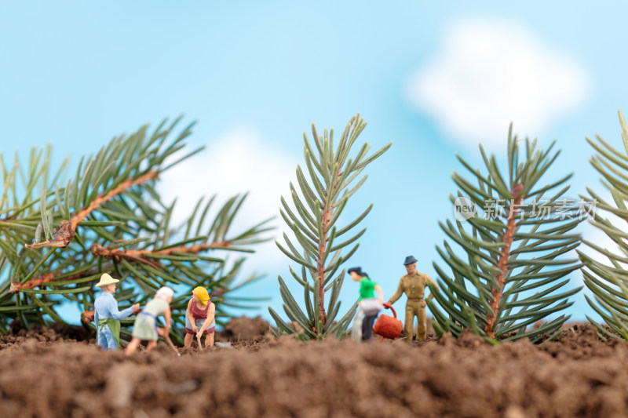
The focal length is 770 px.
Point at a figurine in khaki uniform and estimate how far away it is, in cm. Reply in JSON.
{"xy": [414, 298], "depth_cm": 18.7}
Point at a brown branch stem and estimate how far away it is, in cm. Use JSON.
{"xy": [321, 255], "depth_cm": 18.2}
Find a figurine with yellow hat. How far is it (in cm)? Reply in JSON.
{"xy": [109, 314], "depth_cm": 19.1}
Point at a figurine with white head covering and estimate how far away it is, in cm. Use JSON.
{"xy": [150, 321], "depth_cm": 17.2}
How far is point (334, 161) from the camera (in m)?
0.186
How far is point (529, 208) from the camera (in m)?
0.168
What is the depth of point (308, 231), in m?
0.183
